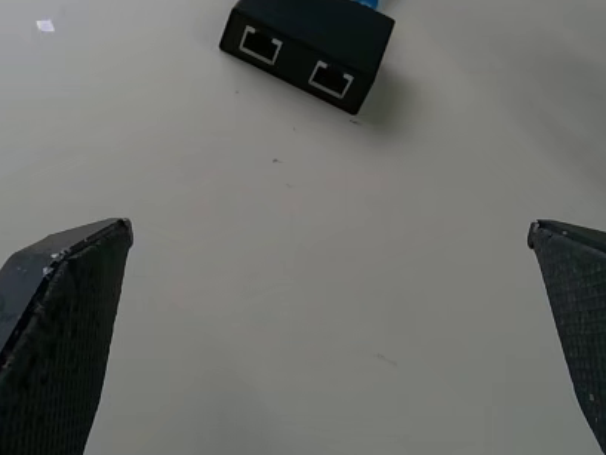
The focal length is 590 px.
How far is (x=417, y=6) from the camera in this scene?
0.914 ft

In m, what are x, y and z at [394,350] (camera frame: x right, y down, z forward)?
(0.024, 0.032, 0.157)

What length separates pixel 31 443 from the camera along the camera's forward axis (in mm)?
64

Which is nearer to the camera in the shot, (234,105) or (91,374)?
(91,374)

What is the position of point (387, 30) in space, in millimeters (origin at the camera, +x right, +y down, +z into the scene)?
(33, -78, 229)

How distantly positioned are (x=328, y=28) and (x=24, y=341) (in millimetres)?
181

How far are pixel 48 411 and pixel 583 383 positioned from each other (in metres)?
0.07

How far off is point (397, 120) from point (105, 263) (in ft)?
0.53

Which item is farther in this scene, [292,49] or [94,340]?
[292,49]

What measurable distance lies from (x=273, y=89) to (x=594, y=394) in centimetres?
15.5

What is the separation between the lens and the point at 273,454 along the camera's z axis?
4.69 inches

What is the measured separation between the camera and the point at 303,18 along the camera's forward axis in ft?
0.70

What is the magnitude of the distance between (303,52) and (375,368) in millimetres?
115

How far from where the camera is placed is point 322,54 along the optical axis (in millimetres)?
208

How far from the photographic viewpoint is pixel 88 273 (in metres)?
0.08

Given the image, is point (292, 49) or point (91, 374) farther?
point (292, 49)

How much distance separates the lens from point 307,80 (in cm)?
21.4

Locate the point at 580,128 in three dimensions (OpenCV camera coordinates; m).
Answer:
(0.125, -0.045, 0.267)

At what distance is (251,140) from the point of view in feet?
0.63

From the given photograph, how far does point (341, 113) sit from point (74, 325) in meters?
0.16

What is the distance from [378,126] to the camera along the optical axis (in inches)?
8.64
